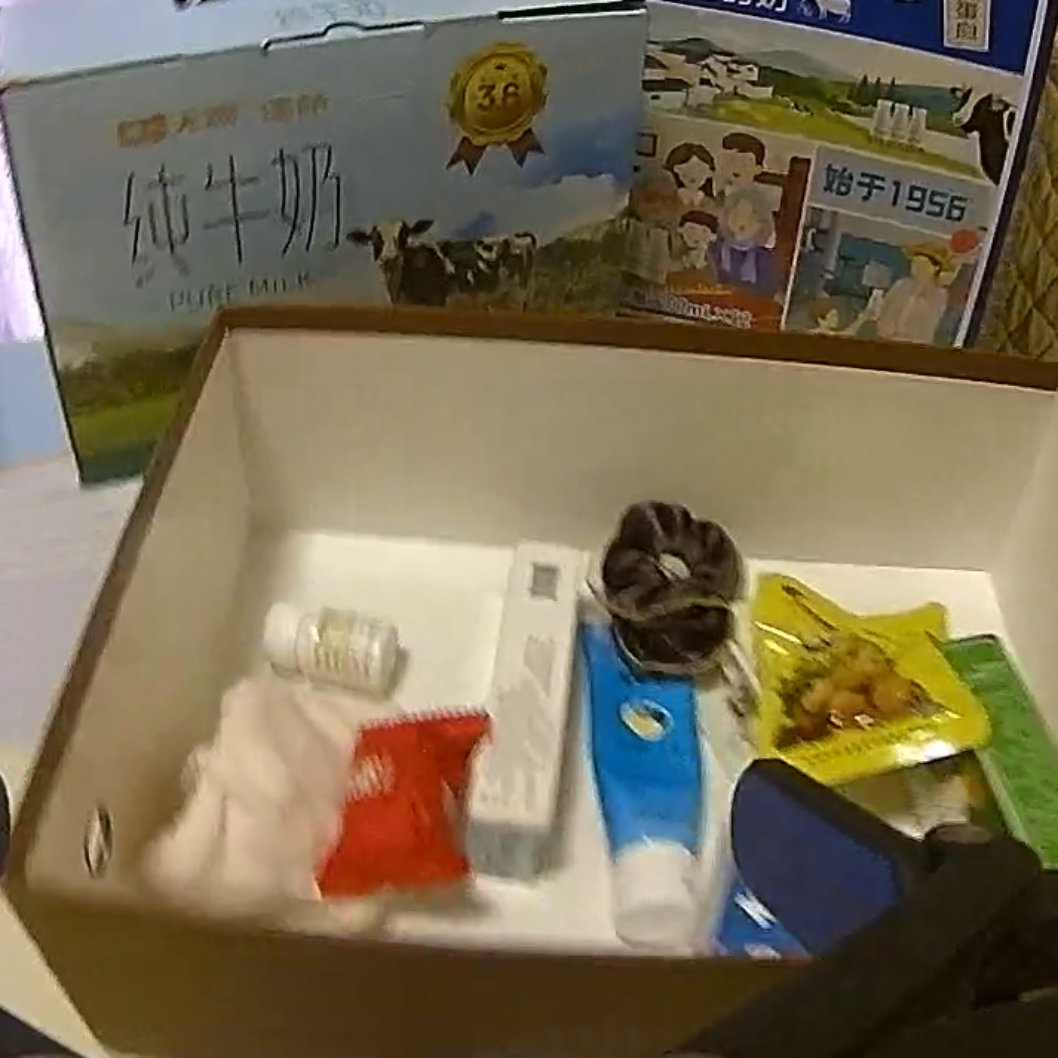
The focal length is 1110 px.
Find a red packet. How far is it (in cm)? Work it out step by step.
Position in the image: (407, 803)
Edges: (344, 797), (466, 814)
Apparent size = √((466 - 344)² + (814 - 797)²) = 123 px
Actual size ≈ 3.9 cm
Depth = focal length · actual size / apparent size = 1110 · 3.9 / 123 = 35.2 cm
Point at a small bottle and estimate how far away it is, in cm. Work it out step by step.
Position in the image: (337, 652)
Edges: (264, 631), (404, 666)
Apparent size = √((404 - 264)² + (666 - 631)²) = 144 px
Actual size ≈ 5.6 cm
Depth = focal length · actual size / apparent size = 1110 · 5.6 / 144 = 43.2 cm
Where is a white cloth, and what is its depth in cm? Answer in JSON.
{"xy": [255, 796], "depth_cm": 32.4}
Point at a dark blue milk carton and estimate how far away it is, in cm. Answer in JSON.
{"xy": [834, 61], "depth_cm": 46.0}
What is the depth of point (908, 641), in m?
0.353
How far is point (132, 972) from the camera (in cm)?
25.2
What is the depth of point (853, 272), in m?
0.525
